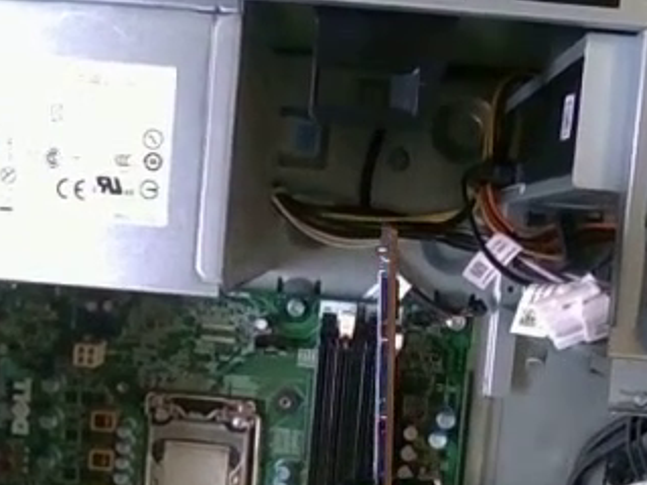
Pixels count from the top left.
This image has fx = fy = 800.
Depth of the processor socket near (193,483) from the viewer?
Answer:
35.9 centimeters
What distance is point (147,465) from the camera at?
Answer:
35.9 centimeters
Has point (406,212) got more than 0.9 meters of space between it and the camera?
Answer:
nope
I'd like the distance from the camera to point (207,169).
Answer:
21.9 centimeters
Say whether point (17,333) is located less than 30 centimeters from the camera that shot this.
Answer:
nope
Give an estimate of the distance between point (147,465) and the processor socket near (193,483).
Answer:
2.3 centimeters
